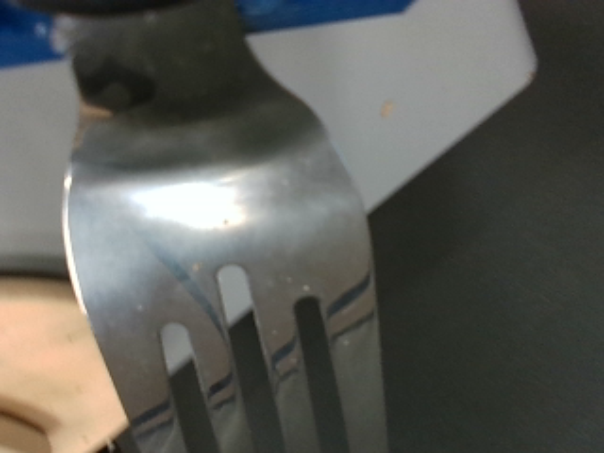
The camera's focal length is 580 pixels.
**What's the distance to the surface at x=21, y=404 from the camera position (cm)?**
Roughly 20.1 cm.

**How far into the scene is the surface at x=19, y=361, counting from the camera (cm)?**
Maybe 18.8 cm.

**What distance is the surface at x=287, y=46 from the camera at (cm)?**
I'd say 17.6 cm.

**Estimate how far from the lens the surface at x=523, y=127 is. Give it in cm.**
Estimated at 40.6 cm.

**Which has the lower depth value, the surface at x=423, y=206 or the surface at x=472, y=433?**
the surface at x=472, y=433

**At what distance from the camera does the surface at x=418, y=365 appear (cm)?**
Close to 35.8 cm.

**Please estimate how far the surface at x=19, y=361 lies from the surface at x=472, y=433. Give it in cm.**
It comes to 23.8 cm.

